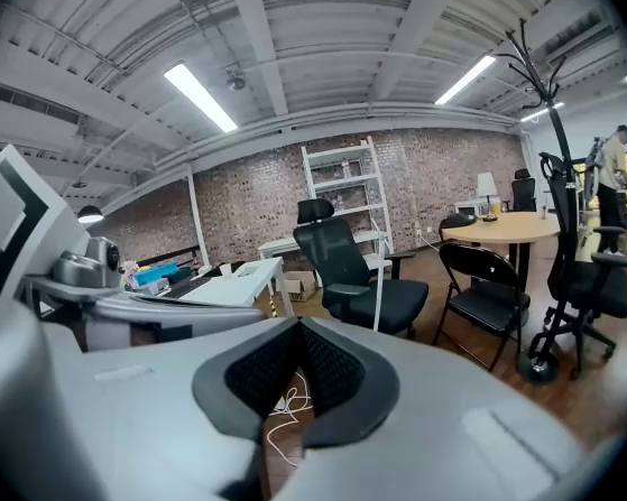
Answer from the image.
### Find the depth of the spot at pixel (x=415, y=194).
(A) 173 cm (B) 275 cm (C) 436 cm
(B)

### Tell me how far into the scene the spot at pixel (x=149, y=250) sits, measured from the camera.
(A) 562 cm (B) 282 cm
(B)

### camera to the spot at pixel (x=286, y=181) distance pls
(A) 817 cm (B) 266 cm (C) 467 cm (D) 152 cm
(B)

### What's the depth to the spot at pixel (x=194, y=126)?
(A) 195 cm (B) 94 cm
(A)

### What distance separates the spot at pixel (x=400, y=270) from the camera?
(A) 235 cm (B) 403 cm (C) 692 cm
(A)

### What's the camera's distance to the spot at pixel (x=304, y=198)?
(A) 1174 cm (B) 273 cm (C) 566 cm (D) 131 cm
(B)

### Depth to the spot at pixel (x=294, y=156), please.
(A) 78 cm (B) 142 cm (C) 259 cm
(C)

